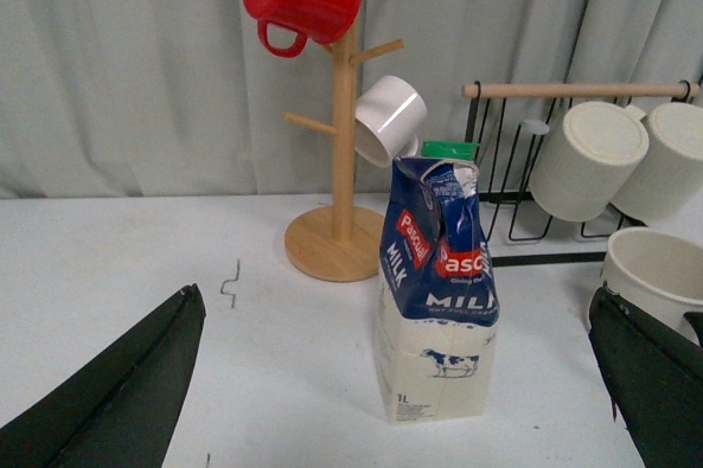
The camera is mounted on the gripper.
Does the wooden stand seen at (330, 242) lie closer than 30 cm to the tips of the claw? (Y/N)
N.

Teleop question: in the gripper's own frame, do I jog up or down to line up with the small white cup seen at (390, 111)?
Down.

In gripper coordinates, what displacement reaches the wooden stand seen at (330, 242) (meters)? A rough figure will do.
0.02 m to the left, then 0.23 m down, then 0.34 m forward.

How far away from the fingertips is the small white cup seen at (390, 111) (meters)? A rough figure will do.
About 0.37 m.

